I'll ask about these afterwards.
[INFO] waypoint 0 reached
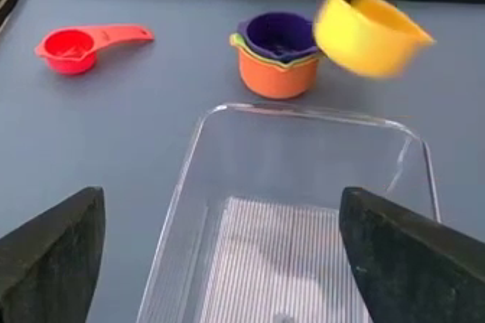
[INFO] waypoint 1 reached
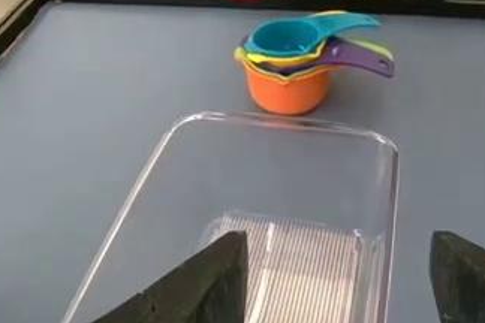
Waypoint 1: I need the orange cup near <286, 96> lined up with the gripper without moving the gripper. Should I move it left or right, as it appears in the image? right
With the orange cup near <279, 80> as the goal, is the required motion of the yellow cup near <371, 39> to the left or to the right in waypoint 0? left
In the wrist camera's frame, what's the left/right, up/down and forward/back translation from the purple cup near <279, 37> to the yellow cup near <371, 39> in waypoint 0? 2.2 centimeters to the right; 3.5 centimeters down; 17.5 centimeters back
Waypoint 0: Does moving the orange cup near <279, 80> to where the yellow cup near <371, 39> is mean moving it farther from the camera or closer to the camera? closer
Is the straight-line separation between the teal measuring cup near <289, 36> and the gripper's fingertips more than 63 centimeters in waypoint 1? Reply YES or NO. NO
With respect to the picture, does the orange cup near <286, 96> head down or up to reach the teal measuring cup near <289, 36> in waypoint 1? up
